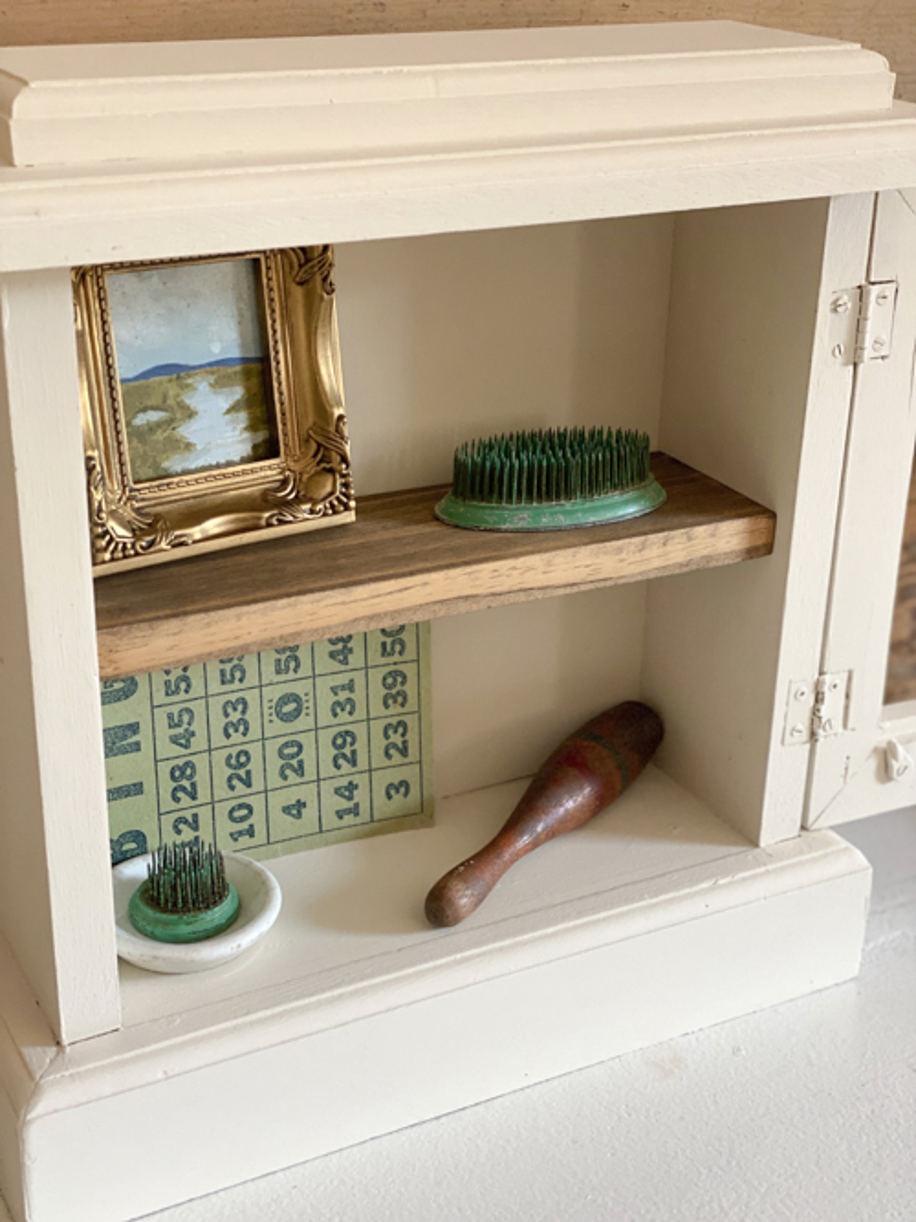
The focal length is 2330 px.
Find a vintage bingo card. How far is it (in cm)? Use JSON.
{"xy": [273, 748], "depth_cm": 96.7}
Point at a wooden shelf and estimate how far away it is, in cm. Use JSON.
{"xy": [403, 570], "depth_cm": 87.3}
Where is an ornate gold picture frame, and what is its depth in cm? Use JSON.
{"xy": [209, 403], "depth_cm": 87.4}
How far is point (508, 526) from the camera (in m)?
0.90
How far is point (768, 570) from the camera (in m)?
0.95
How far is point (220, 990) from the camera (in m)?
0.89
